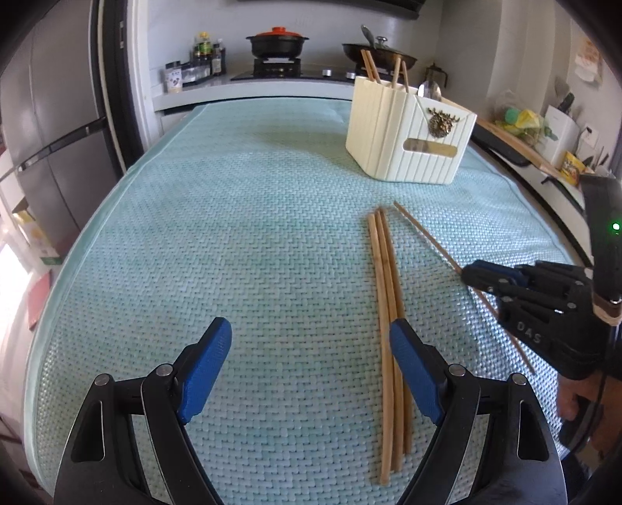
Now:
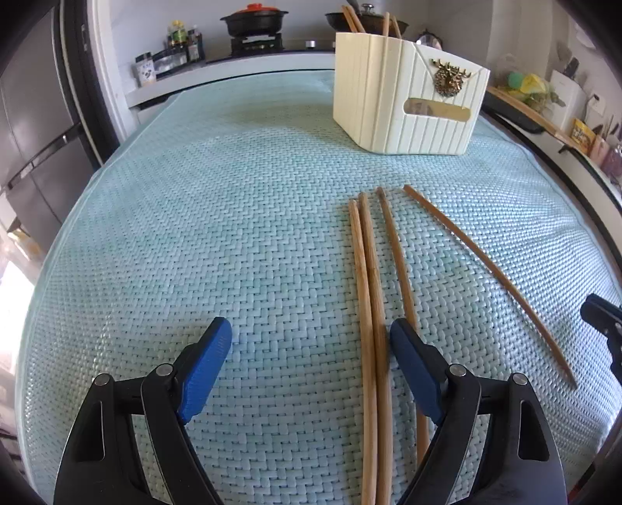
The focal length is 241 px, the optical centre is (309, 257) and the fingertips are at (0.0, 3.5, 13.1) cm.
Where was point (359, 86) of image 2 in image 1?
[370, 125]
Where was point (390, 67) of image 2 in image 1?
[396, 113]
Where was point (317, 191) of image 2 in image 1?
[333, 204]
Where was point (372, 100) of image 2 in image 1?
[379, 138]
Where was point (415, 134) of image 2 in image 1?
[410, 167]
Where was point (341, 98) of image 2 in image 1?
[354, 134]
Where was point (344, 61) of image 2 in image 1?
[359, 103]
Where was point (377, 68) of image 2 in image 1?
[386, 114]
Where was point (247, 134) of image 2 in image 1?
[276, 154]
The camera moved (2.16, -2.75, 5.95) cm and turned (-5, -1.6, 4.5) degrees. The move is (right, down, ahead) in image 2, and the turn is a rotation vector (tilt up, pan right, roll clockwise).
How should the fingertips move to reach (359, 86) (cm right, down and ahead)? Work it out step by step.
Match in image 1: (370, 125)
Lens distortion: too large to triangulate
Depth: about 18.9 cm
Right of the camera: about 4.9 cm
Down from the camera: about -16.9 cm
Offset = (right, down, depth) - fingertips = (4.9, -16.9, 18.9) - (0.0, 3.5, 13.1) = (4.9, -20.4, 5.8) cm
Between the fingers? no
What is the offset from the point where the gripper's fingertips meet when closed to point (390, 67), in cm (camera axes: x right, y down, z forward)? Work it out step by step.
Match in image 1: (396, 113)
Lens distortion: too large to triangulate
Depth: about 14.9 cm
Right of the camera: about 7.0 cm
Down from the camera: about -16.3 cm
Offset = (right, down, depth) - fingertips = (7.0, -16.3, 14.9) - (0.0, 3.5, 13.1) = (7.0, -19.8, 1.8) cm
Between the fingers? no
